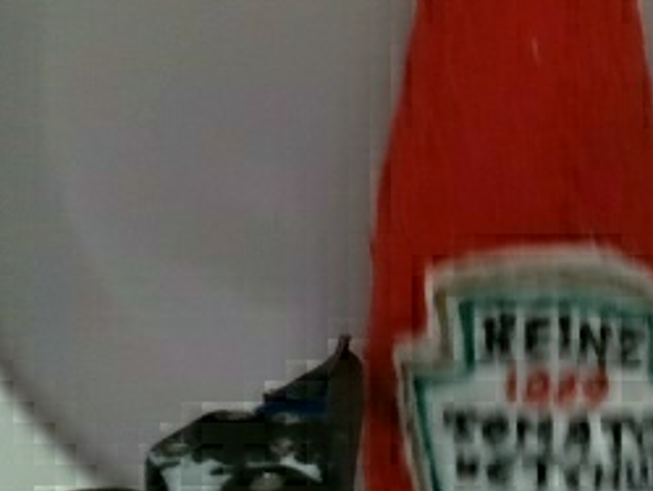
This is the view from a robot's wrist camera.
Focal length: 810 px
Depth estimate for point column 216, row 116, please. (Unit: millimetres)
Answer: Its depth is about 184 mm.
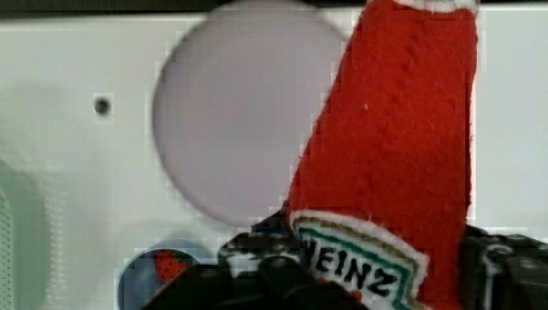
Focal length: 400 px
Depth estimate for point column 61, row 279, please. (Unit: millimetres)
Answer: Its depth is about 435 mm.
